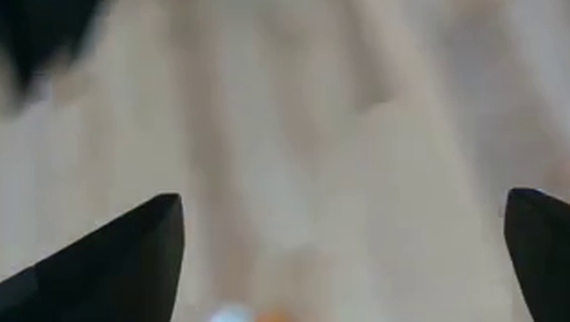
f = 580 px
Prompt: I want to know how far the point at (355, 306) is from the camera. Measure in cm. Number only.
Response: 38.1

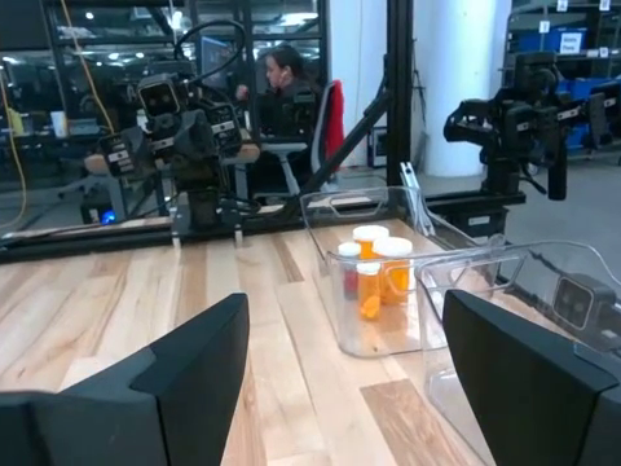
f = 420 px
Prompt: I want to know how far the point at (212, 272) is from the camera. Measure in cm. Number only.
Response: 61.2

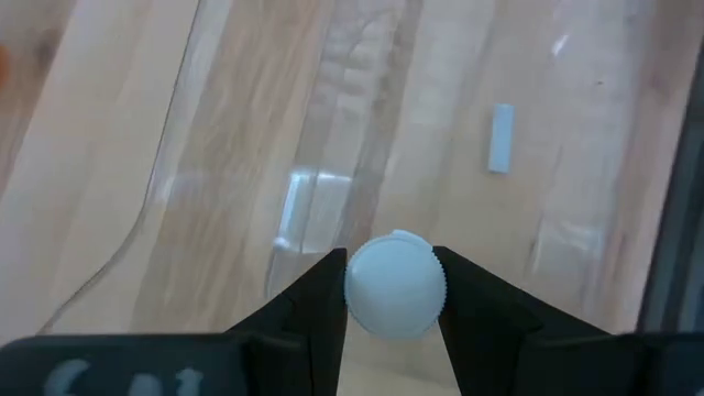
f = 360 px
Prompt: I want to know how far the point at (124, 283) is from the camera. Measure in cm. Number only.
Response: 17.7

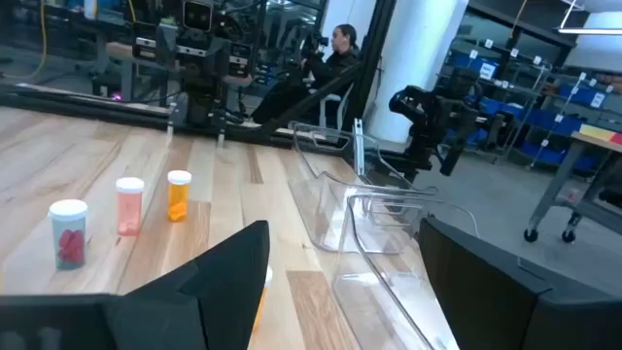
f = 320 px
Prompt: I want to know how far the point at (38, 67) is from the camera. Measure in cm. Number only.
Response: 322.8

